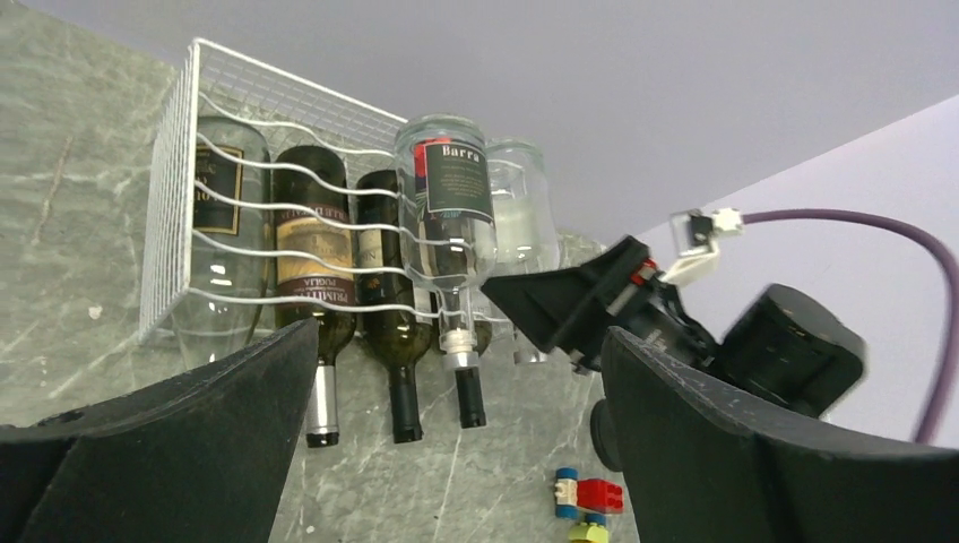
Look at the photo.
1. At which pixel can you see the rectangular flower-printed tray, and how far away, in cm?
No rectangular flower-printed tray in view, so I can't say.
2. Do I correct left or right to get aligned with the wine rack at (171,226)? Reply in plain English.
In the photo, the wine rack at (171,226) is found to the left of the gripper.
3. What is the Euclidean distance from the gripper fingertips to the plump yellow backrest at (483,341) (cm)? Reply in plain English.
I'd need a view that shows the plump yellow backrest, and this one doesn't.
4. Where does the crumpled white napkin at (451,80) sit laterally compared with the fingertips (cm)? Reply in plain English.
I don't see any crumpled white napkin in this image.
